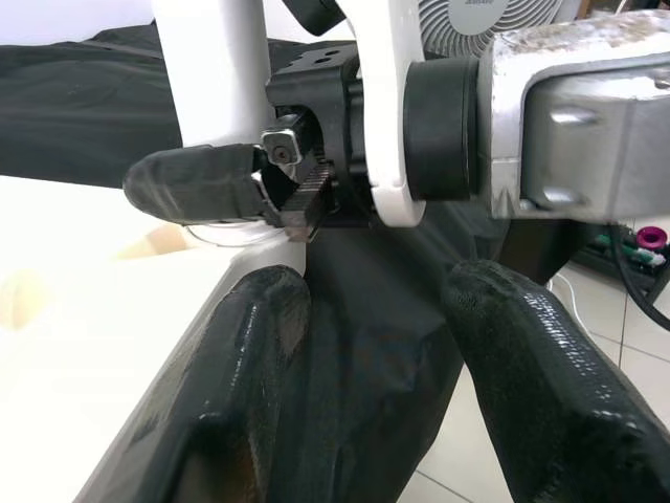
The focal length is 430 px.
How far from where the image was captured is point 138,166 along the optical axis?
0.162 m

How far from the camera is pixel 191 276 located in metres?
0.154

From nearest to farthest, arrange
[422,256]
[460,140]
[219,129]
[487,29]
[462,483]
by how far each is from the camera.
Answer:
[460,140] < [219,129] < [422,256] < [487,29] < [462,483]

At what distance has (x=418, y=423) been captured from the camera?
0.192m

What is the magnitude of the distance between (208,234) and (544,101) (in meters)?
0.123

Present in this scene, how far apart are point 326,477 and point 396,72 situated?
148 millimetres

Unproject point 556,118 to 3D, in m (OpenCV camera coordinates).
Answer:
(0.054, -0.032, 0.108)

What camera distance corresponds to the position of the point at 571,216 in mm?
120

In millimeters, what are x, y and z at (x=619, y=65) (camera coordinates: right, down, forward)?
(65, -42, 100)

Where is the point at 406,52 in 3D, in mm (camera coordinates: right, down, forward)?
(20, -59, 130)

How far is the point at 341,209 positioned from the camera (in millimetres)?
146

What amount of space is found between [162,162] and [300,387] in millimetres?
112

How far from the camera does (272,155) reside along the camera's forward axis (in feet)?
0.444

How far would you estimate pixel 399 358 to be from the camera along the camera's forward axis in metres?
0.211

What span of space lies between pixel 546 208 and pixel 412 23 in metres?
0.074

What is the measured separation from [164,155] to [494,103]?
0.117 m

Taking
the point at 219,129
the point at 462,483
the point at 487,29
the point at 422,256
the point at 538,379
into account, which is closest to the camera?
the point at 538,379

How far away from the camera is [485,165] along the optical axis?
0.124 metres

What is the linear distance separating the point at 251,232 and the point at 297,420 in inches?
3.28

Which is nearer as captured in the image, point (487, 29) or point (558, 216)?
point (558, 216)

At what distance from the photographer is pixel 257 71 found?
6.26 inches

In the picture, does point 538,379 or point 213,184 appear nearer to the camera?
point 538,379

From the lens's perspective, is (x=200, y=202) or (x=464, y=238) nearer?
(x=200, y=202)
